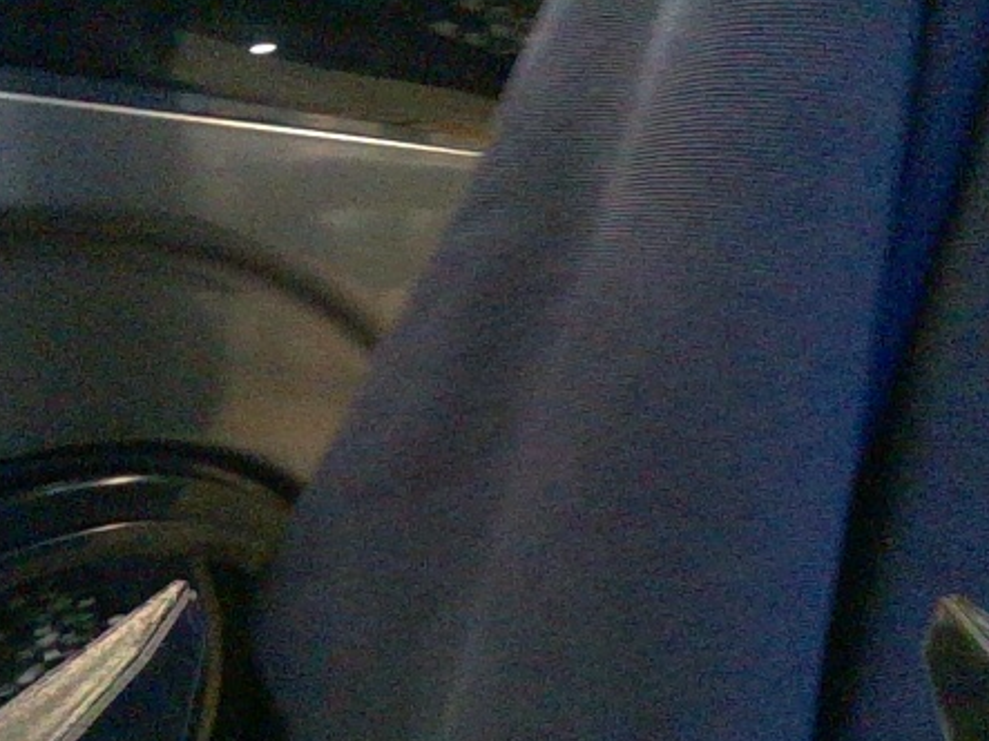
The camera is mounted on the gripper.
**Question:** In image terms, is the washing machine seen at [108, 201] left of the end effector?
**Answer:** yes

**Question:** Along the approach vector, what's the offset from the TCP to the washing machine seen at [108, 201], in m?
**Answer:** The washing machine seen at [108, 201] is 0.16 m ahead.

